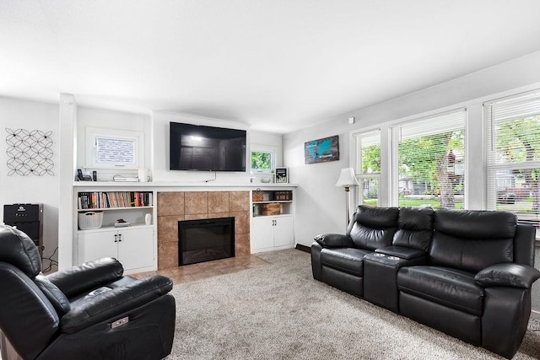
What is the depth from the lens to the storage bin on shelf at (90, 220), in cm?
385.4
